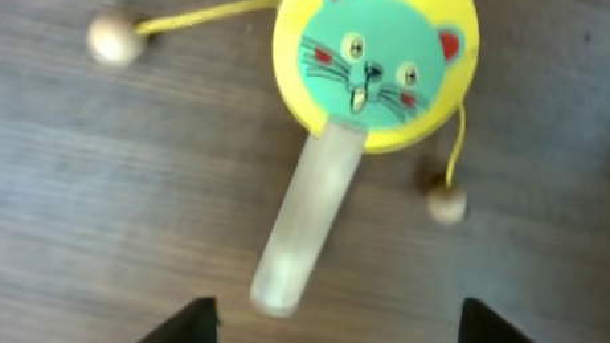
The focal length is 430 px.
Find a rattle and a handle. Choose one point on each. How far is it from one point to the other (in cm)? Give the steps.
Rattle: at (373, 40), depth ≈ 10.0 cm
Handle: at (307, 212), depth ≈ 11.3 cm
Difference in the image plane ≈ 4.5 cm
Depth difference = 11.3 - 10.0 = 1.3 cm
Total distance = √(difference in the image plane² + depth difference²) = √(4.5² + 1.3²) = 4.7 cm
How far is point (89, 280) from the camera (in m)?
0.133
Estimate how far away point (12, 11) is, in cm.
9.8
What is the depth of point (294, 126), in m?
0.118
